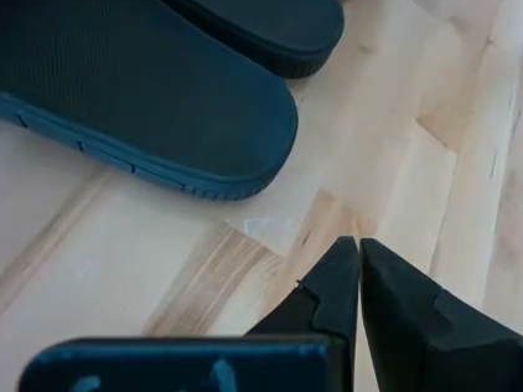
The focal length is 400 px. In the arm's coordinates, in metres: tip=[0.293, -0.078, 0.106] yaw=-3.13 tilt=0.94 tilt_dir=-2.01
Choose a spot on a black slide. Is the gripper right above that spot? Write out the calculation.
Black slide: pixel (72, 56)
Where the gripper would land: (227, 311)
Offset right in the image ≈ -0.092 m
Offset up in the image ≈ 0.099 m
Image right, in the arm's axes = (cos(yaw), sin(yaw)) = (cos(-3.13), sin(-3.13)) = (-1.000, -0.012)
Image up, in the arm's axes = (-sin(yaw), cos(yaw)) = (0.012, -1.000)
Move = offset right · image right + offset up · image up = -0.092 · (-1.000, -0.012) + 0.099 · (0.012, -1.000) = (0.093, -0.098) m
Goal = tip + move = (0.293, -0.078) + (0.093, -0.098) = (0.386, -0.176) m
Length of the move = √(0.093² + (-0.098)²) = 0.135 m
Lined up (within 0.02 m)? 0.135 ≥ 0.02, so no
